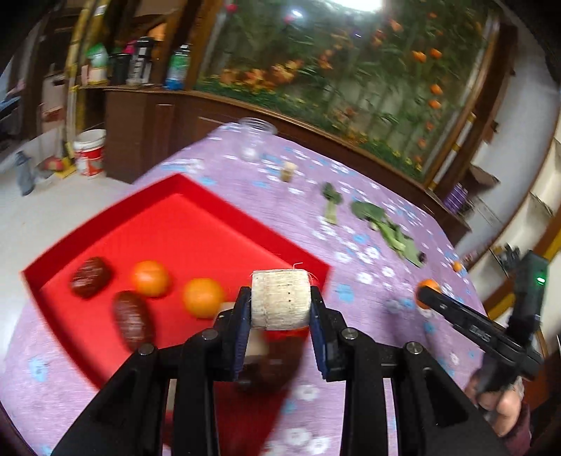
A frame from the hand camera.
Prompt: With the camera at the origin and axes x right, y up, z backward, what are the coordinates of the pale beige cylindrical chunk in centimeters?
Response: [0.1, -3.1, -10.5]

